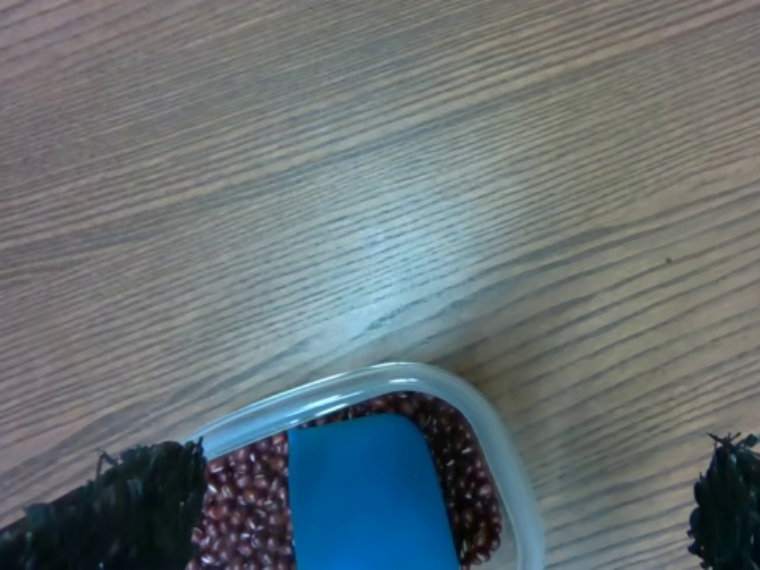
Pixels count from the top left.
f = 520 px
Tool tip up/down in camera frame to the small blue scoop: down
remaining end effector advance to the small blue scoop: 0.051 meters
